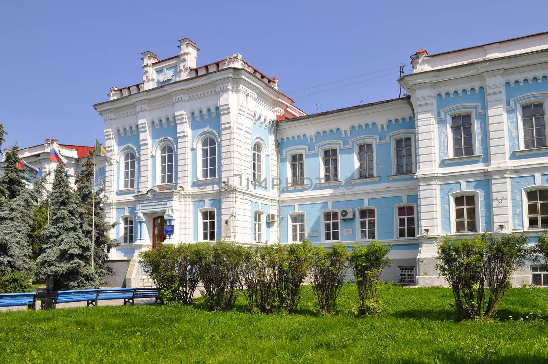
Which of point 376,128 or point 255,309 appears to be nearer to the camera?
point 255,309

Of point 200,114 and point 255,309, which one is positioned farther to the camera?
point 200,114

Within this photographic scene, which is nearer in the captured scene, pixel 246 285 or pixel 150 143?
pixel 246 285

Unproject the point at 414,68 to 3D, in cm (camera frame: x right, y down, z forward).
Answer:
(591, -476, 1950)

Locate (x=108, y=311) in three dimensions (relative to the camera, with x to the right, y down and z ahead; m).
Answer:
(-4.17, 3.25, 11.71)

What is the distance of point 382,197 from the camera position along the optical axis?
70.6 ft

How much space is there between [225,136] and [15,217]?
9.20 m

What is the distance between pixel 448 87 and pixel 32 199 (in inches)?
693

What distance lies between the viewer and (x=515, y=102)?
698 inches

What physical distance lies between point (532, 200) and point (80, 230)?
57.8ft

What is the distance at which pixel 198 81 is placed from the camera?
22297mm

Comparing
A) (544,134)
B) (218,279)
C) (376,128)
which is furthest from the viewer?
(376,128)

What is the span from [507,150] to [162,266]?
13.3 metres

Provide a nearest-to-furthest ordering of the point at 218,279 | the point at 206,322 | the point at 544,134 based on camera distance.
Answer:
the point at 206,322 → the point at 218,279 → the point at 544,134

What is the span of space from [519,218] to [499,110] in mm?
4179

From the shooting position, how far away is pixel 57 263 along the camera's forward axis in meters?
17.8

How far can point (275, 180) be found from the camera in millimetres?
24219

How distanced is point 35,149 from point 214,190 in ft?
64.0

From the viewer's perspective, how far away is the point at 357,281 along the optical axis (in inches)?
417

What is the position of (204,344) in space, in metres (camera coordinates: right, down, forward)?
(-1.20, 2.79, 8.00)

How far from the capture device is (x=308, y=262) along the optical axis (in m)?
11.1

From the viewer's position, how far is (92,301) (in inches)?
518

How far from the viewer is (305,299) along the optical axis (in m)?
13.1
